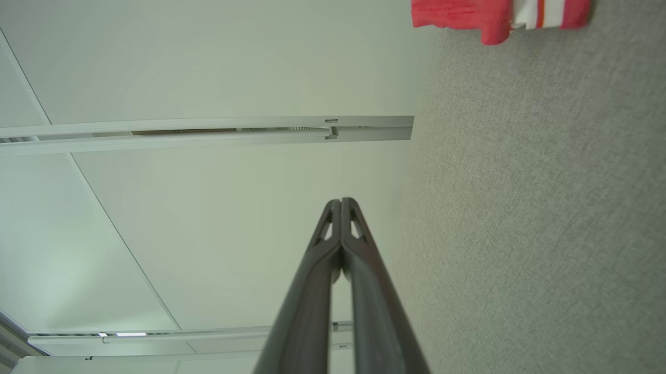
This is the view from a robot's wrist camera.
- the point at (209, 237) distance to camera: 92 cm
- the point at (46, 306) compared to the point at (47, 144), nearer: the point at (47, 144)
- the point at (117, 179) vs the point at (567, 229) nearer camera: the point at (567, 229)
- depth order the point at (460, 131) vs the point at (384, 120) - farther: the point at (384, 120)
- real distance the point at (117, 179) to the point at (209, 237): 34 cm
